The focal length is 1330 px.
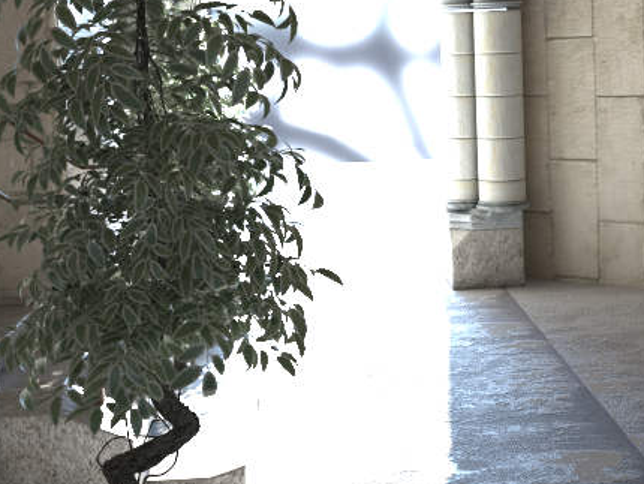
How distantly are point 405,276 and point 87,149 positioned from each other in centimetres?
501

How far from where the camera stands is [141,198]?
8.49 feet

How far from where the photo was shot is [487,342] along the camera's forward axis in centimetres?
596

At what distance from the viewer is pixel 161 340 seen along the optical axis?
9.88 feet

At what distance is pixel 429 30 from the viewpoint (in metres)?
8.95

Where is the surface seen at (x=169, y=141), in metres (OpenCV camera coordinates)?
(-0.31, -0.20, 2.71)

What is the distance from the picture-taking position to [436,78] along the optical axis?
29.5 feet

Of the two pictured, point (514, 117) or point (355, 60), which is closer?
point (514, 117)

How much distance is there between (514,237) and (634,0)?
1432 millimetres

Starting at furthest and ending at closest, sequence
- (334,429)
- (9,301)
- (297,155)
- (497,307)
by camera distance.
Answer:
(497,307)
(9,301)
(334,429)
(297,155)

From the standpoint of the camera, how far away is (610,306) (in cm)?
662

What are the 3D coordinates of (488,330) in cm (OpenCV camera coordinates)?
(79, 41, 621)

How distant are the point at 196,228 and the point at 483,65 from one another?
4.73m

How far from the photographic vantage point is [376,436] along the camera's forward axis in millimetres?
4612

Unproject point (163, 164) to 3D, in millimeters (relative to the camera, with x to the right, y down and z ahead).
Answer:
(-316, -158, 2700)

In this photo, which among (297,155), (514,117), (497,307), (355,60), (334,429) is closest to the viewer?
(297,155)

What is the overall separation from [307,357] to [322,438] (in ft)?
4.07

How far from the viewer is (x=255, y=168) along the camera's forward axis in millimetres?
3116

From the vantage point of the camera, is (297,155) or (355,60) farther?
(355,60)

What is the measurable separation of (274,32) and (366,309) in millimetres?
2776

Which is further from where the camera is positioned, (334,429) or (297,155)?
(334,429)

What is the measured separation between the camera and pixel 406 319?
6.55 m

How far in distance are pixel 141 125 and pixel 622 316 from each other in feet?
12.9
